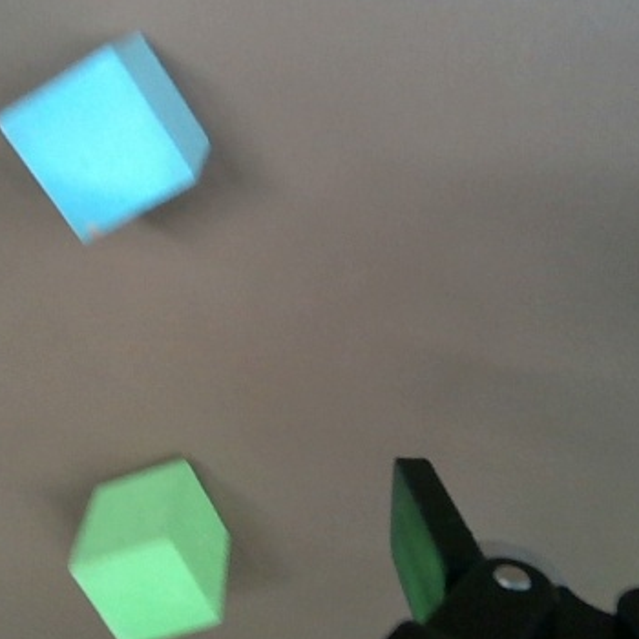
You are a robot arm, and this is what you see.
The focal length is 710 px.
(1) What's the grasp width for the light blue block at (101, 136) in cm? Digits only.
Solution: 7.4
(2) Which sits in front relative to the camera, the green block at (150, 552) or the light blue block at (101, 136)?
Solution: light blue block
